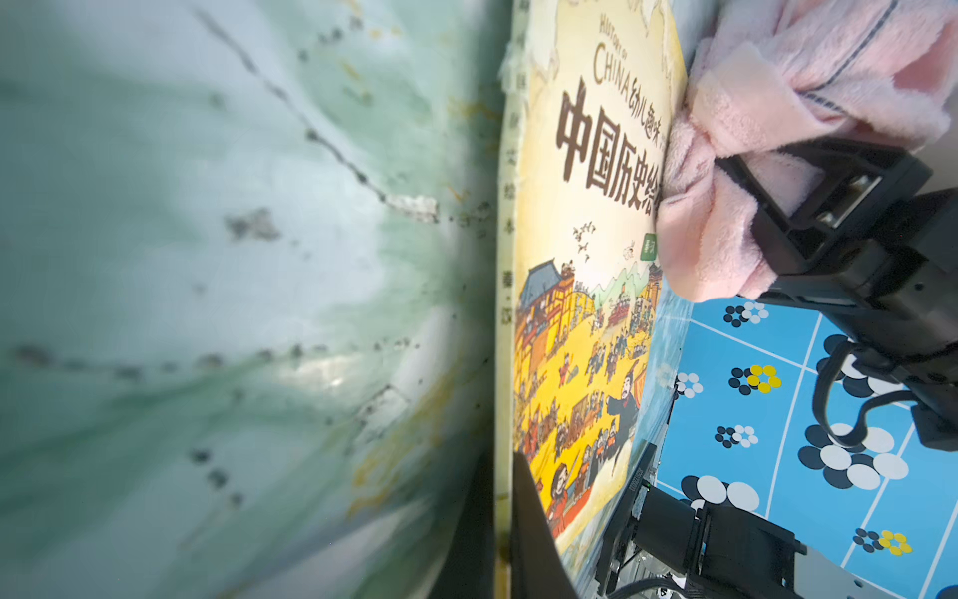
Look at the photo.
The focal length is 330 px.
Input: Say right or left: where is the book at pixel (594, 69) relative to the gripper jaws in the photo?
Output: Right
Input: With the book at pixel (594, 69) as the goal, is the required motion of the fluffy pink cloth at pixel (803, 69) to the left or to the right in the image?
Output: Left
Input: If the robot picked up the fluffy pink cloth at pixel (803, 69) and set it down at the book at pixel (594, 69), would the object move farther from the camera or closer to the camera?
Output: Closer
